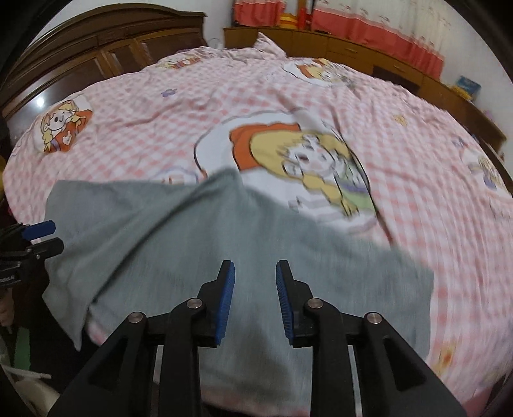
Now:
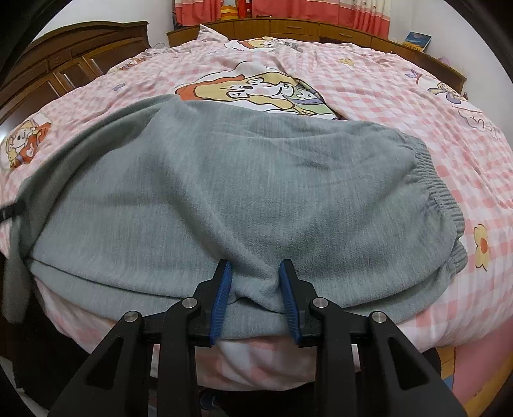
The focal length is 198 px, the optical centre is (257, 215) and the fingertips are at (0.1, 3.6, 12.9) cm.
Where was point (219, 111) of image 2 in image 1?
[277, 213]
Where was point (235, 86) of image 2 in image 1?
[290, 153]
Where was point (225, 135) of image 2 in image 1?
[278, 242]
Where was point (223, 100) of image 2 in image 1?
[278, 175]
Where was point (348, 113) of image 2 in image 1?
[387, 214]
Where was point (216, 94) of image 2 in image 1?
[271, 162]
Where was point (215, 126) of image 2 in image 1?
[271, 229]
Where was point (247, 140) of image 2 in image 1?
[296, 252]
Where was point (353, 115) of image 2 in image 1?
[391, 218]
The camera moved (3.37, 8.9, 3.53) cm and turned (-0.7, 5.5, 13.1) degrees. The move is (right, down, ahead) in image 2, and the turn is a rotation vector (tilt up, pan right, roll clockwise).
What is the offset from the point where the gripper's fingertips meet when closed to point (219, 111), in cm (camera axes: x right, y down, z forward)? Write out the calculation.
In image 1: (277, 213)
Lens distortion: too large to triangulate
Depth ~ 16.0 cm
Right of the camera ~ -3.4 cm
Down from the camera ~ -9.4 cm
Offset = (right, down, depth) - fingertips = (-3.4, -9.4, 16.0) - (0.1, 3.6, 12.9) = (-3.5, -13.0, 3.1) cm
Would closing now pinch that exact spot? no
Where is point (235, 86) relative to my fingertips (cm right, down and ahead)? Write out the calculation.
In image 1: (290, 153)
Lens distortion: too large to triangulate
Depth ~ 24.5 cm
Right of the camera ~ -3.2 cm
Down from the camera ~ -18.9 cm
Offset = (right, down, depth) - fingertips = (-3.2, -18.9, 24.5) - (0.1, 3.6, 12.9) = (-3.3, -22.5, 11.6) cm
Would closing now pinch that exact spot? no
